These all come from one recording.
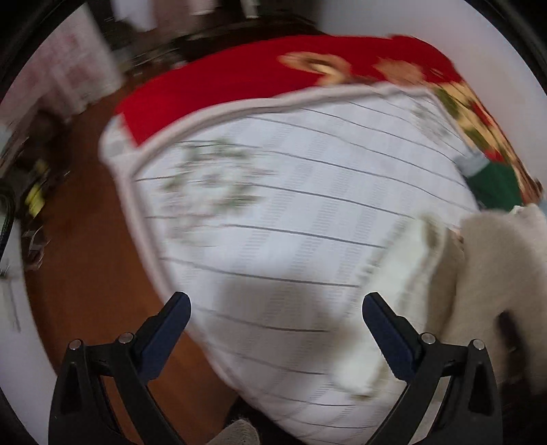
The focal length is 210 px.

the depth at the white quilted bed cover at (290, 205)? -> 25 centimeters.
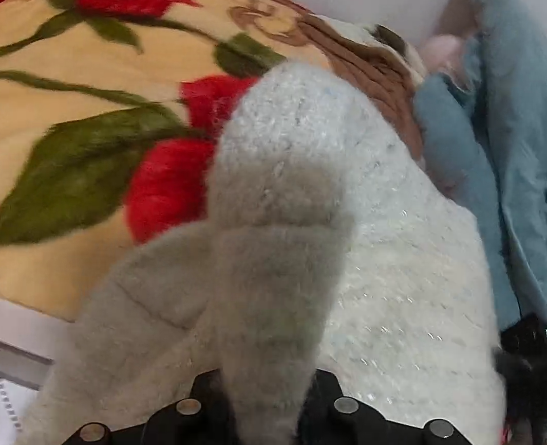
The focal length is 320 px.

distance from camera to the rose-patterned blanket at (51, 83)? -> 21 centimeters.
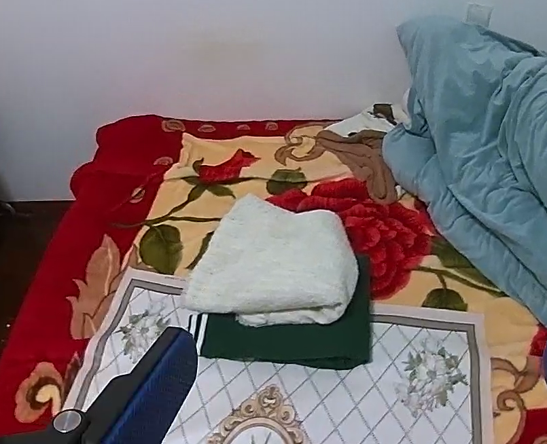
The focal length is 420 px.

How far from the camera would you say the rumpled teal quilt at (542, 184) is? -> 73 centimeters.
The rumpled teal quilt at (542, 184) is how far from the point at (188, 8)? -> 109 centimeters.
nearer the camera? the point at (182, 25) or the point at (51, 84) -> The point at (182, 25).
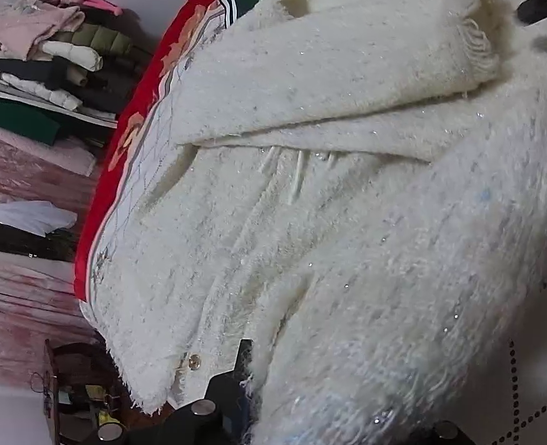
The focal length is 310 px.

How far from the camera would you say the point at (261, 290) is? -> 22 centimeters.
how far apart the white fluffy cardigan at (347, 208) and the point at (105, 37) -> 162 centimeters.
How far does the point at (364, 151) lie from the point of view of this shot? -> 20 centimeters.
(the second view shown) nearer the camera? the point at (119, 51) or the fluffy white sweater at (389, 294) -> The fluffy white sweater at (389, 294).
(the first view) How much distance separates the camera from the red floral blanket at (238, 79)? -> 30 centimeters.
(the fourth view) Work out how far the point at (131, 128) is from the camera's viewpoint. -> 66 centimeters.
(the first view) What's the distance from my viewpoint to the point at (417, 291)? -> 23 centimeters.
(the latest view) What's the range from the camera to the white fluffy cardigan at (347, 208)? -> 20 centimeters.
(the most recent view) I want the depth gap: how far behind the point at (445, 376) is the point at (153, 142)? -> 46 centimeters.
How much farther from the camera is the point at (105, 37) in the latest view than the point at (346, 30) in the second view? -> 64 centimeters.
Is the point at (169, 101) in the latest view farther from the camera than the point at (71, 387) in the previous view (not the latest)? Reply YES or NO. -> NO.
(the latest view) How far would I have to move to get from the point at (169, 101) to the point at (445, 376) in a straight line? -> 61 centimeters.
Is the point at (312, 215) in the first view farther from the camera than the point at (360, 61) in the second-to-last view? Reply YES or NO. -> NO.
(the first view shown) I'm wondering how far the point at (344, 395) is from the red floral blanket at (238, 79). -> 50 centimeters.
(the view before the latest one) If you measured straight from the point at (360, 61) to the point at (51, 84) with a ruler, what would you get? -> 114 centimeters.
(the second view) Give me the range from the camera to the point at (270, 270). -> 7 centimeters.
